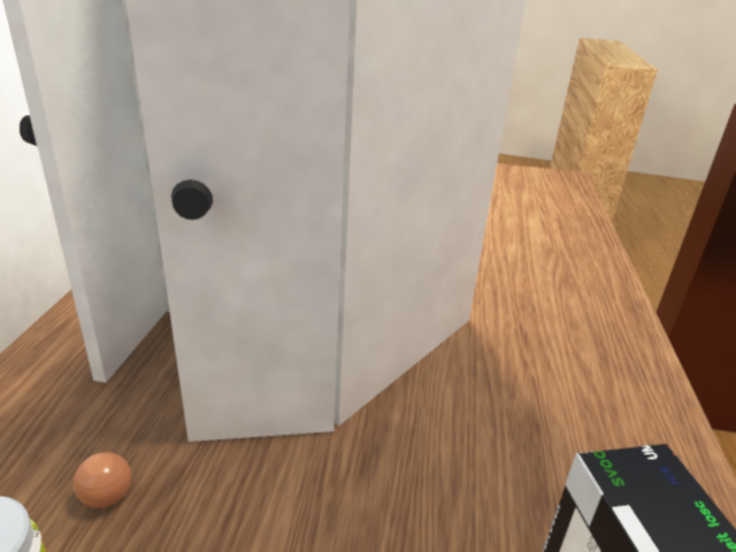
i need the depth for the ball at [101, 480]
1: 29.7 inches 2: 48.4 inches 3: 11.1 inches 4: 18.2 inches
4
Could you work out the distance between the spot at [220, 165] and the ball at [101, 480]?
1: 4.0 inches 2: 6.5 inches 3: 10.4 inches
3
What's the camera depth reading for the spot at [684, 544]?
1: 7.7 inches 2: 26.5 inches 3: 11.6 inches 4: 17.5 inches
3
Check which of the spot at [477, 202] and the spot at [220, 165] is farther from the camera.
1: the spot at [477, 202] 2: the spot at [220, 165]
1
